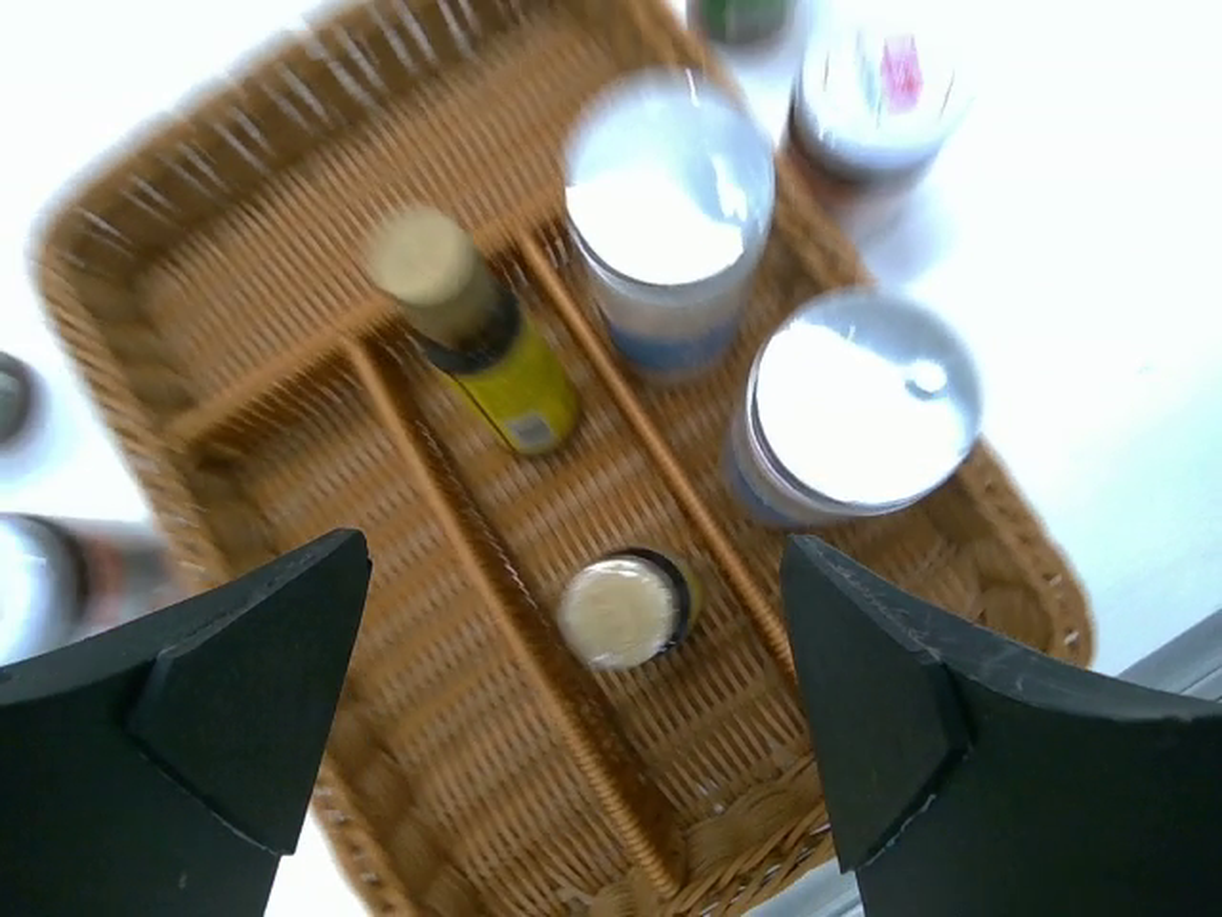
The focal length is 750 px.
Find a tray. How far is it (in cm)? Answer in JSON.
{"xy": [499, 778], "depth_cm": 33.9}
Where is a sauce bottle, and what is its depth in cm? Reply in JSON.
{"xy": [472, 329], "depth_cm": 22.8}
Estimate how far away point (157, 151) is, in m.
0.326
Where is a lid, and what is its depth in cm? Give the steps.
Position in the image: (669, 163)
Opposite edges: (566, 177), (774, 177)
Span in the image = 774 - 566 = 208 px
Actual span ≈ 5.8 cm
Distance = focal length * actual span / span in the image = 750 * 5.8 / 208 = 20.9 cm
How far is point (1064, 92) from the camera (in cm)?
35.9
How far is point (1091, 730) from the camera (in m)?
0.054
